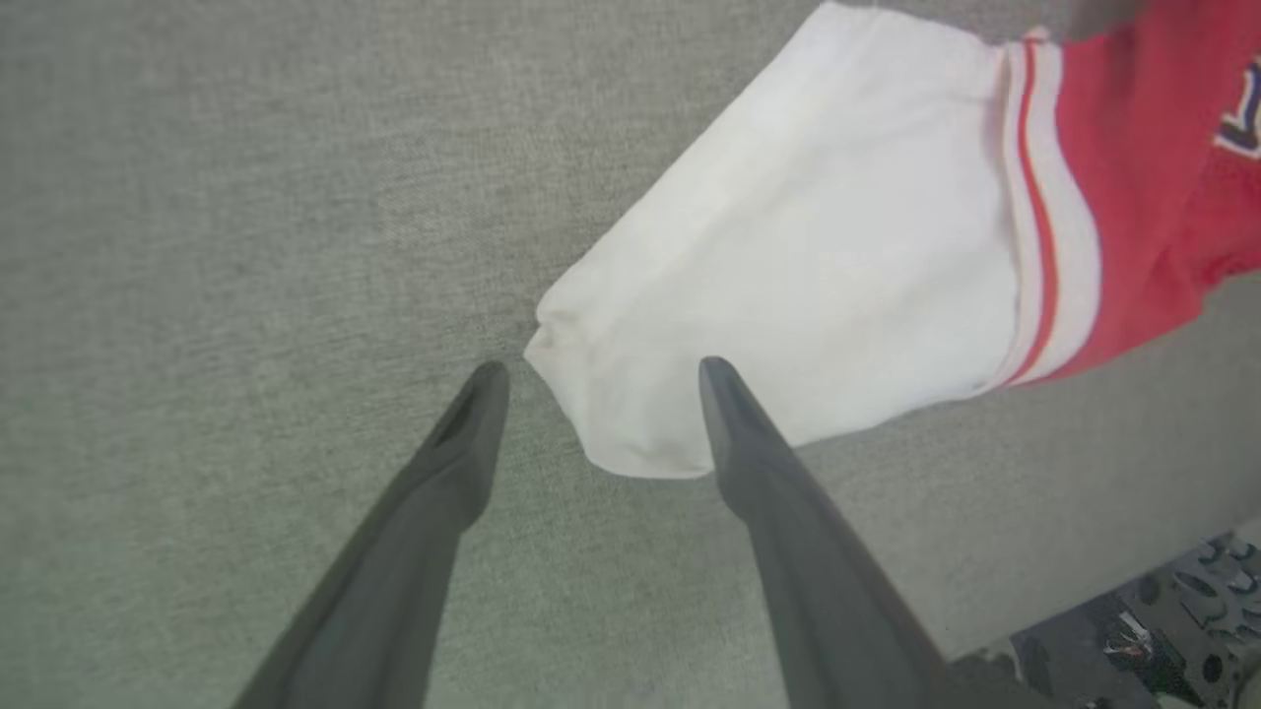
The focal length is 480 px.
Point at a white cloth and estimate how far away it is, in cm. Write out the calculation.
Pixel: (808, 259)
Edge pixels: (638, 476), (1004, 93)
Apparent span = √((1004 − 638)² + (476 − 93)²) = 530 px
Actual span ≈ 14.9 cm
Distance = focal length × actual span ÷ apparent span = 480 × 14.9 ÷ 530 = 13.5 cm
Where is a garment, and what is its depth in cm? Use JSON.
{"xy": [921, 234], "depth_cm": 13.0}
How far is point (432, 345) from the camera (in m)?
0.121
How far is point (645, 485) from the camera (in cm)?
12.9
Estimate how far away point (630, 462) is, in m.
0.124
